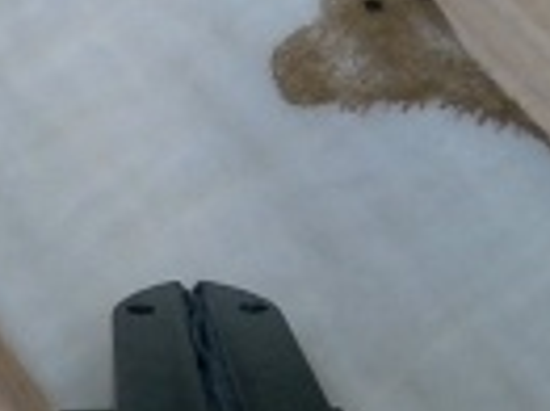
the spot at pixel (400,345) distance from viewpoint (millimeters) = 96
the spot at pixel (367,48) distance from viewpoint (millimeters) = 120
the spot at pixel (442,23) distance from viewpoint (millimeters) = 146
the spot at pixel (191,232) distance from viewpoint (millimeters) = 100
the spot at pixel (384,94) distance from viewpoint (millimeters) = 114
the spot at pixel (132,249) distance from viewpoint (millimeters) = 99
